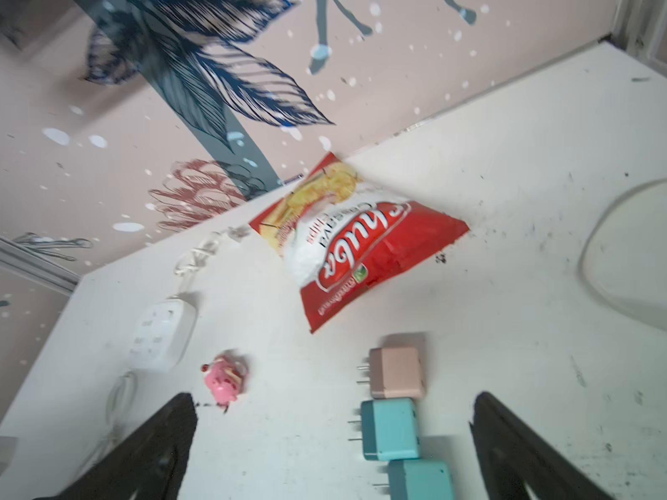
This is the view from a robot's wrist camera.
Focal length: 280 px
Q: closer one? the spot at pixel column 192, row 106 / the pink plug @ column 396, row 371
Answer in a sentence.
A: In this photo, of the spot at pixel column 192, row 106 and the pink plug @ column 396, row 371, the one closer to the camera is the pink plug @ column 396, row 371.
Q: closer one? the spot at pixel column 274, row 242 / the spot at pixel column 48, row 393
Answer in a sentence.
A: In this photo, of the spot at pixel column 274, row 242 and the spot at pixel column 48, row 393, the one closer to the camera is the spot at pixel column 274, row 242.
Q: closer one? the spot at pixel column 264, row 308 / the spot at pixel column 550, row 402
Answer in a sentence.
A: In this photo, of the spot at pixel column 264, row 308 and the spot at pixel column 550, row 402, the one closer to the camera is the spot at pixel column 550, row 402.
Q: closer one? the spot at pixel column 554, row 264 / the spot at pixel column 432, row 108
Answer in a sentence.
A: In this photo, of the spot at pixel column 554, row 264 and the spot at pixel column 432, row 108, the one closer to the camera is the spot at pixel column 554, row 264.
